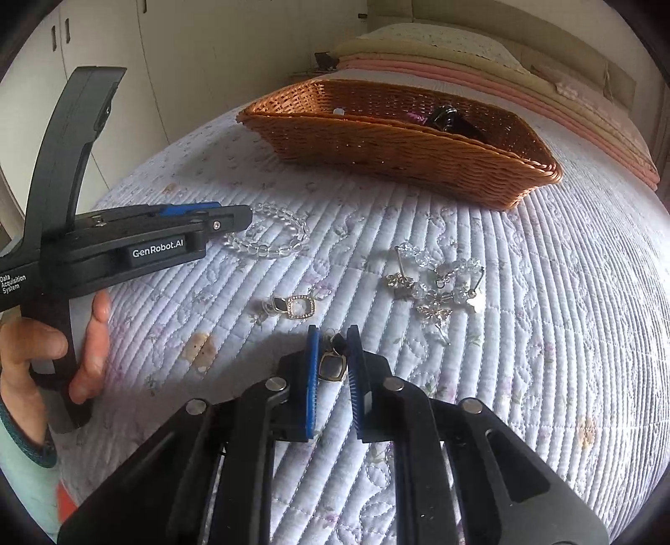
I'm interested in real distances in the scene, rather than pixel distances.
A straight line from the point at (342, 182) to the point at (380, 171) would be 3 centimetres long.
A straight line from the point at (215, 219) to the point at (173, 213) would be 4 centimetres long.
A straight line from the point at (485, 297) to the point at (472, 369) would be 5 centimetres long.
